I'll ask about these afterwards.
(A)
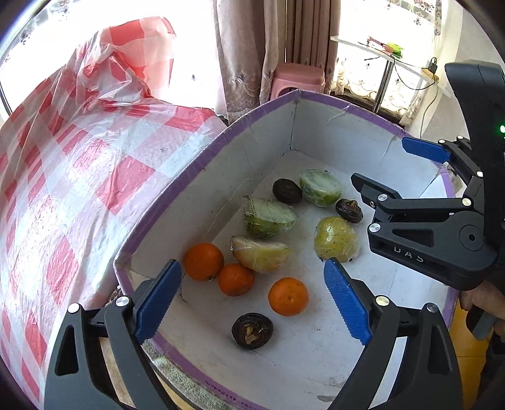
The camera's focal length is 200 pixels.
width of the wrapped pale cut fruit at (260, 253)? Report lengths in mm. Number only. 31
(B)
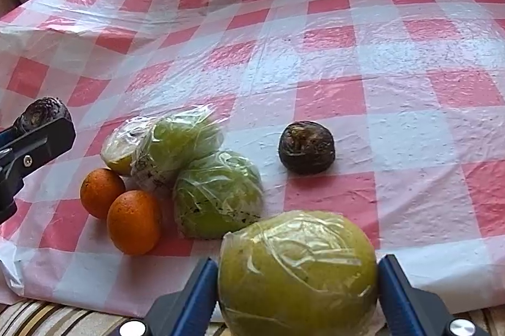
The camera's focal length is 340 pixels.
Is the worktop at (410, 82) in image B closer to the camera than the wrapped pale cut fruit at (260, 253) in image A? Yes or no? No
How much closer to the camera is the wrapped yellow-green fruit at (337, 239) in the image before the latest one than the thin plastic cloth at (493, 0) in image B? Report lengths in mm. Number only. 145
